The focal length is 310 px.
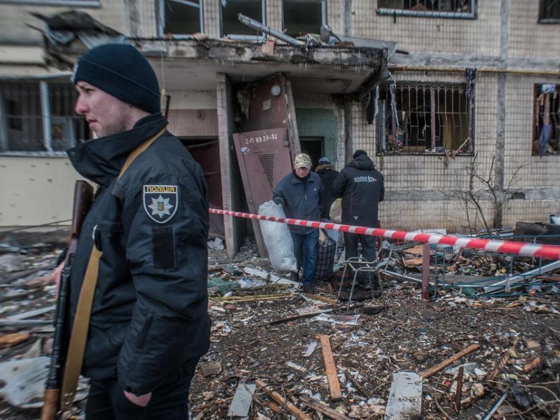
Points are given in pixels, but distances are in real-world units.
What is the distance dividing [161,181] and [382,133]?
6964 millimetres

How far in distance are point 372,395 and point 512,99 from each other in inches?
316

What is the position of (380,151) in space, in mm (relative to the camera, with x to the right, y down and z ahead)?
(2335, -1362, 7177)

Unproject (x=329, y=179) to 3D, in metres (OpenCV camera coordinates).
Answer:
(0.94, -0.58, 5.90)

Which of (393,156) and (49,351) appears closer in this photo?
(49,351)

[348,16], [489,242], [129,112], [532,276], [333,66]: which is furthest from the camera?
[348,16]

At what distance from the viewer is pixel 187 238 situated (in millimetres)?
976

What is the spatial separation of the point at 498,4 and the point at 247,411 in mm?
9594

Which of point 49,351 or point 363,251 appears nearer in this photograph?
point 49,351

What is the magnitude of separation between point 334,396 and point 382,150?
5.97 m

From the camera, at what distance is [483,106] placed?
7.26 metres

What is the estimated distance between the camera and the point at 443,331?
10.3 feet

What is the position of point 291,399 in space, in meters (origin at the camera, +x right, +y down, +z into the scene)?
(0.09, 1.36, 2.24)

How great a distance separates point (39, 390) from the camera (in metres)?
2.25

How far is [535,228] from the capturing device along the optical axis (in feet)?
16.8

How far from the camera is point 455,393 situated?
224 cm

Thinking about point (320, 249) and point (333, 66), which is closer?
point (320, 249)

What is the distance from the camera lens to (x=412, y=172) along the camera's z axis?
725 centimetres

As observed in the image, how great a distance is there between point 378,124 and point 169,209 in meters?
7.00

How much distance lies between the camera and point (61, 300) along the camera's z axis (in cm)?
118

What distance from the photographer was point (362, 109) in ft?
23.3

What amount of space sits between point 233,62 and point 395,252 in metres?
4.30

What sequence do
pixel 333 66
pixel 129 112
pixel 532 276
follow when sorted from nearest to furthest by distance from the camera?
pixel 129 112
pixel 532 276
pixel 333 66
